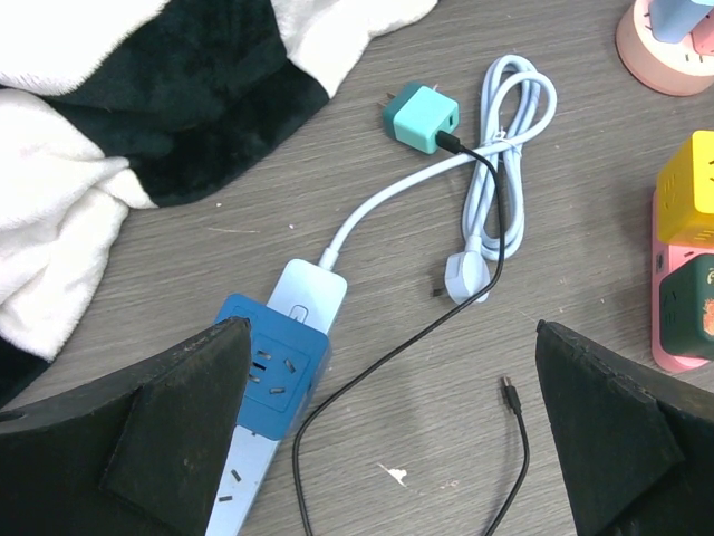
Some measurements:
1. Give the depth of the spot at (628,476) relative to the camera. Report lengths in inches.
3.3 in
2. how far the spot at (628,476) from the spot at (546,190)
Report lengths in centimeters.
32.2 cm
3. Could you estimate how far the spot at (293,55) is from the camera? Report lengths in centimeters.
36.7 cm
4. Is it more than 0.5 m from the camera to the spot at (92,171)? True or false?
false
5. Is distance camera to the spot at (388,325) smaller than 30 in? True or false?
true
